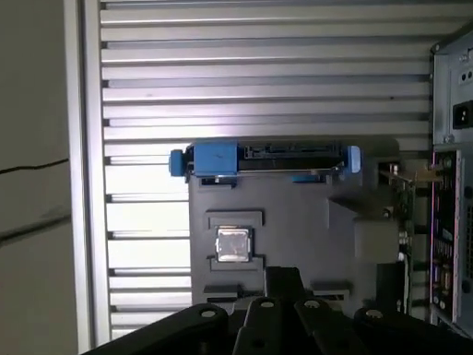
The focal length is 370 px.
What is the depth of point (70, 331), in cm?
121.3
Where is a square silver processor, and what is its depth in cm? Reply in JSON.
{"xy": [233, 240], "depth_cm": 36.3}
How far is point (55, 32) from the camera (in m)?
1.157
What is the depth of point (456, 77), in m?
0.346
